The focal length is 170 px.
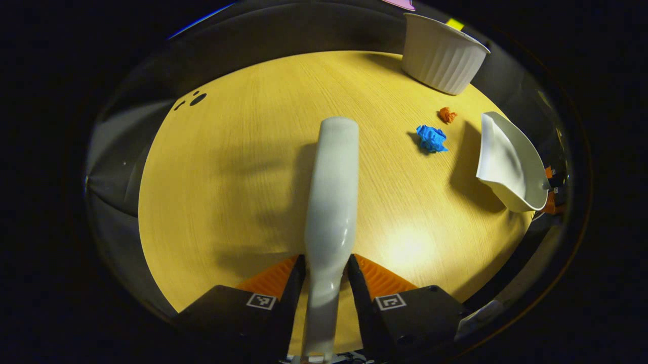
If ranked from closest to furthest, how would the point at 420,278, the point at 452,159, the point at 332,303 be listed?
the point at 332,303
the point at 420,278
the point at 452,159

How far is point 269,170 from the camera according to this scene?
0.172 meters

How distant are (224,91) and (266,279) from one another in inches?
14.67

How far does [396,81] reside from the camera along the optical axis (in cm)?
23.1

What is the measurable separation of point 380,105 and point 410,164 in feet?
0.370

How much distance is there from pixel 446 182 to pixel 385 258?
132mm

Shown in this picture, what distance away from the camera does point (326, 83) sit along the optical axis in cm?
22.5

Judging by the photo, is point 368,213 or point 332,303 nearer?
point 332,303

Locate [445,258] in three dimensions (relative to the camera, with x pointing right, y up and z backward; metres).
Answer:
(0.145, -0.099, -0.133)

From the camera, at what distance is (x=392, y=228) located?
0.150 meters

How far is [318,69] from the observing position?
0.806 feet

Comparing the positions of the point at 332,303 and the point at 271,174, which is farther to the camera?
the point at 271,174

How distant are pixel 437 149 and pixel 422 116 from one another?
0.273 feet

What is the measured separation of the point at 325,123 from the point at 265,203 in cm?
10.7

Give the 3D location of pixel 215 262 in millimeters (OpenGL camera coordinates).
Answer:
(-124, -100, -135)

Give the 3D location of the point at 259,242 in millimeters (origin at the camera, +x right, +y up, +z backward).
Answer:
(-64, -66, -145)

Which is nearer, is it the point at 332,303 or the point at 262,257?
the point at 332,303

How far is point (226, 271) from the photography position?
131mm

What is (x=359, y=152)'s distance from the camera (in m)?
0.179

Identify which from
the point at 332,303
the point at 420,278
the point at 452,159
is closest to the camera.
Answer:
the point at 332,303

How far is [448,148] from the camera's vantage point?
181 millimetres

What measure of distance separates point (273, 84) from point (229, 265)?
322mm

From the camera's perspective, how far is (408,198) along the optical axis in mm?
159
